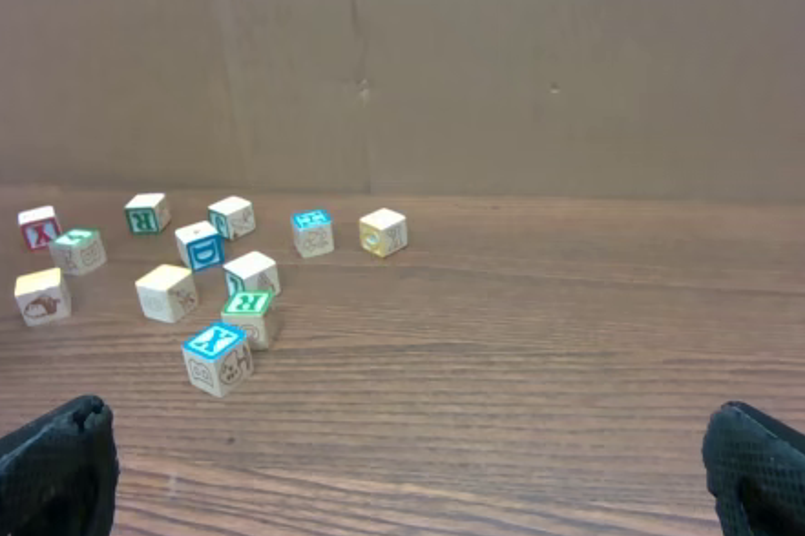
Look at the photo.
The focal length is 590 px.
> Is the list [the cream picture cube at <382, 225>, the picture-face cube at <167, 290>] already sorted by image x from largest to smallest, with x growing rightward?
yes
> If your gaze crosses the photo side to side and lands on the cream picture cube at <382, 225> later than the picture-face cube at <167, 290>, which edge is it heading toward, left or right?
right
